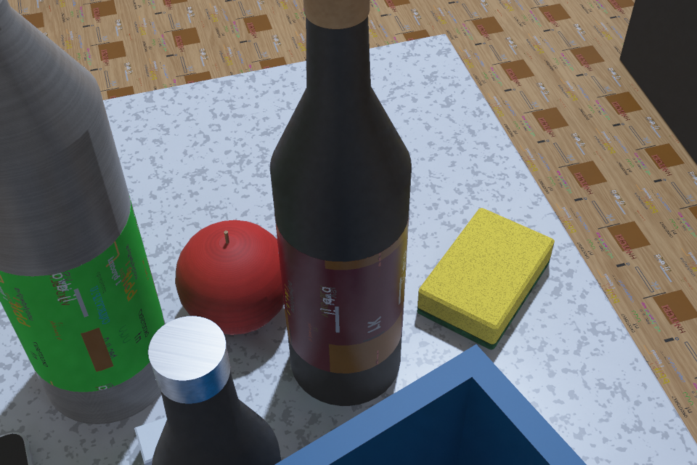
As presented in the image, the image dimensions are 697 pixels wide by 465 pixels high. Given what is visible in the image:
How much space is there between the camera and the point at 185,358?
349 mm

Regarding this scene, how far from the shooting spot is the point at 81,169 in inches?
17.41

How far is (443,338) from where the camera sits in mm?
633

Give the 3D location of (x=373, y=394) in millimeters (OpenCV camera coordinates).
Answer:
(17, 107, 596)

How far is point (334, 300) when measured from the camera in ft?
1.678

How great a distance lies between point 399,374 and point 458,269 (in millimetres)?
86

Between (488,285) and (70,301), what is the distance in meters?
0.283

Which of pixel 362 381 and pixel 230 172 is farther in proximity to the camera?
pixel 230 172

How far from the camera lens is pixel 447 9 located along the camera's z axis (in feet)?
6.265

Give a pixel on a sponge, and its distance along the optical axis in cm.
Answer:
[485,277], 63.3 cm

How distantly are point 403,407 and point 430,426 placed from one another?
27 mm

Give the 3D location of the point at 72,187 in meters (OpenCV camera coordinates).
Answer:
(-0.135, -0.022, 0.443)

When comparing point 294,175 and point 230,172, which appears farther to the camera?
point 230,172

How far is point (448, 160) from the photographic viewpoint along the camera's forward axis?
2.463 feet

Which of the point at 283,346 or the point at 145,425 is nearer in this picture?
the point at 145,425

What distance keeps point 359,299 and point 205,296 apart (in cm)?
12.6

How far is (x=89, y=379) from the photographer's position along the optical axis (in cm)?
55.1

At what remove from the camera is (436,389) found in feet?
1.344
